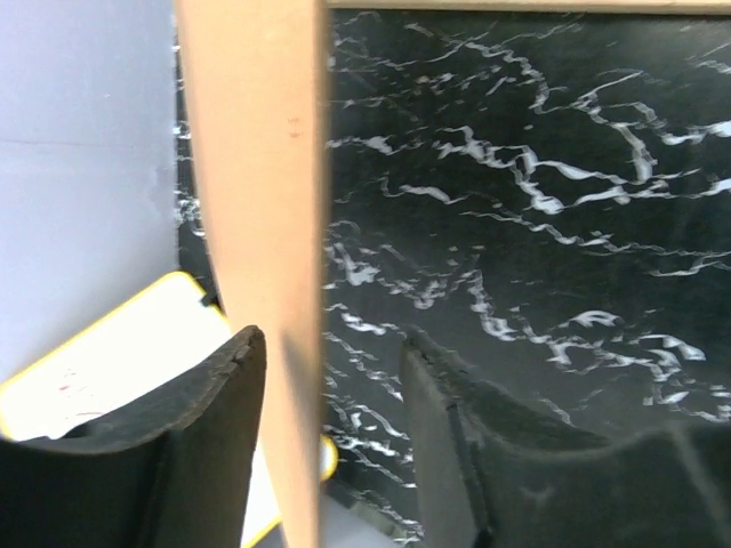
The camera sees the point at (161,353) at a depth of 594 mm.
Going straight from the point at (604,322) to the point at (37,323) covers 629 mm.
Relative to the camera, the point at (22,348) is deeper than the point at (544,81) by 233 mm.
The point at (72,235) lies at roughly 602 mm from the camera.
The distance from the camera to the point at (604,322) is 355 mm.
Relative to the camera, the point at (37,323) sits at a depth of 594 mm.
